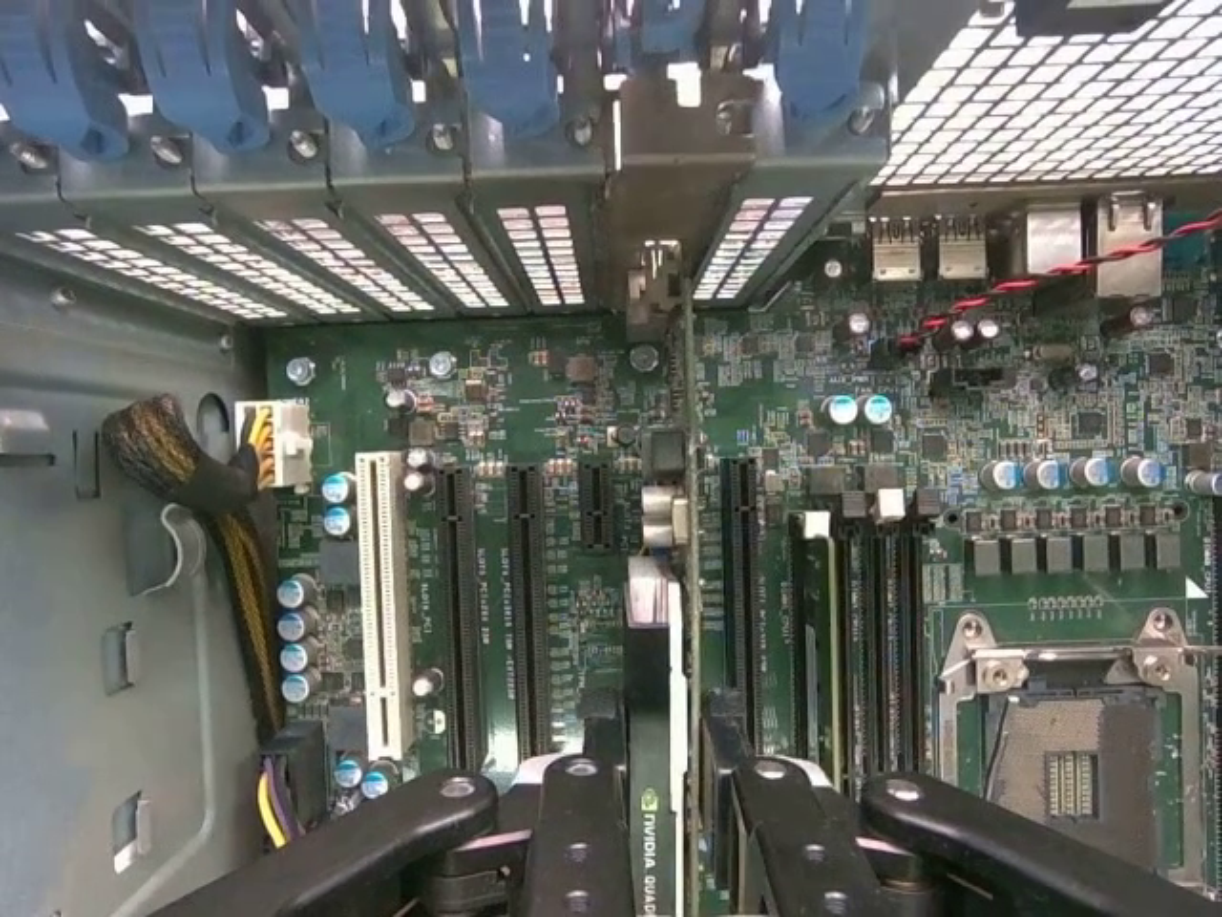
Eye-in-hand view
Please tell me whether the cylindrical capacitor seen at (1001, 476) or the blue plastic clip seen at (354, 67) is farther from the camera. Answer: The cylindrical capacitor.
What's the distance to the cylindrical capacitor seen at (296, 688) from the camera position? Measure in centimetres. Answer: 21.2 cm.
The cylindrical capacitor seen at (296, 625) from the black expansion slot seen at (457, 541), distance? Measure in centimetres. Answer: 5.1 cm.
